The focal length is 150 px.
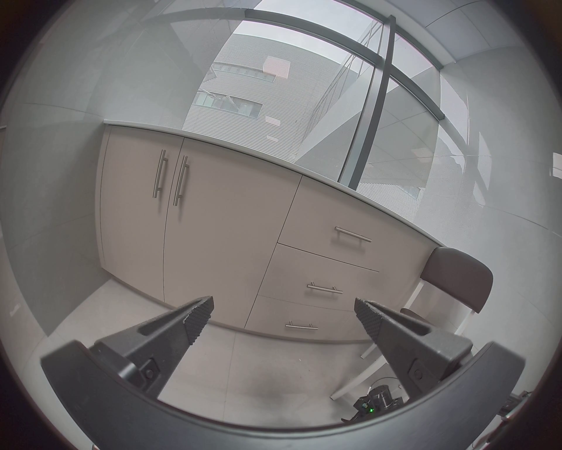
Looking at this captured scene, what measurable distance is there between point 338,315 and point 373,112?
1.19m

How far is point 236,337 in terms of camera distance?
0.62m

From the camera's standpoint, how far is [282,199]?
0.44 meters

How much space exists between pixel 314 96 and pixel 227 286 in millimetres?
1293

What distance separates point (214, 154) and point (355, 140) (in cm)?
94.4

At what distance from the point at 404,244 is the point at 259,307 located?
64.6cm

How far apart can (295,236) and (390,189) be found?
1.07m

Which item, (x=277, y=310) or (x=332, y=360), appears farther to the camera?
(x=332, y=360)

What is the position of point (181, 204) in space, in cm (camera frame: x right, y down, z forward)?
(-30.9, -6.5, 41.5)

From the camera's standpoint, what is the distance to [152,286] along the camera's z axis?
0.49 m

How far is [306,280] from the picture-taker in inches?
20.63

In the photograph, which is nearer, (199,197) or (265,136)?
(199,197)

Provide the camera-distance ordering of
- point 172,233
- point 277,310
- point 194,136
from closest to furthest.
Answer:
point 194,136, point 172,233, point 277,310

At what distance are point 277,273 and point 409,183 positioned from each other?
1.30 metres

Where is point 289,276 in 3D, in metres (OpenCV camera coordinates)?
(0.027, 0.179, 0.513)

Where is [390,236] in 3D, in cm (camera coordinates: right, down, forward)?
(41.3, 4.3, 50.1)

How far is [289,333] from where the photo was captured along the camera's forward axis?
23.95 inches

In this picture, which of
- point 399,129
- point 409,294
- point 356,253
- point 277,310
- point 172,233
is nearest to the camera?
point 172,233

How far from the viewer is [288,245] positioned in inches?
18.84

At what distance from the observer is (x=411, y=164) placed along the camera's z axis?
927 mm

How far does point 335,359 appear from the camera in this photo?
640mm

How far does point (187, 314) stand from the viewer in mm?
64

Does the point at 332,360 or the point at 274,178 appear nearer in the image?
the point at 274,178
